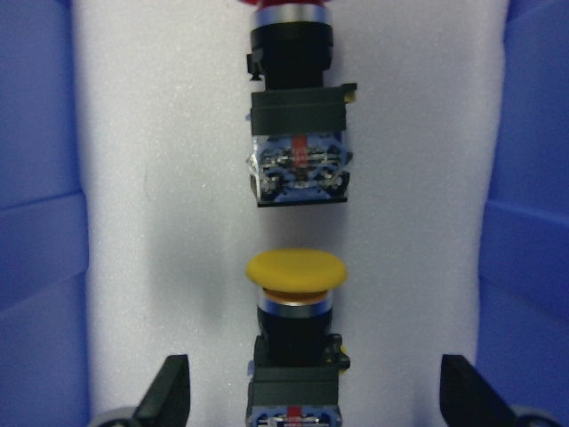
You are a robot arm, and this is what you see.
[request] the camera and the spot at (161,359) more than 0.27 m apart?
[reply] no
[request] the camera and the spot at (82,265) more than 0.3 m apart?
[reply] no
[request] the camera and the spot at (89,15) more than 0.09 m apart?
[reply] yes
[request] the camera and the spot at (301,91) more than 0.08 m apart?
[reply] yes
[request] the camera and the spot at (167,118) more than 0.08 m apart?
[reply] yes
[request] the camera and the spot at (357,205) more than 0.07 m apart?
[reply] yes
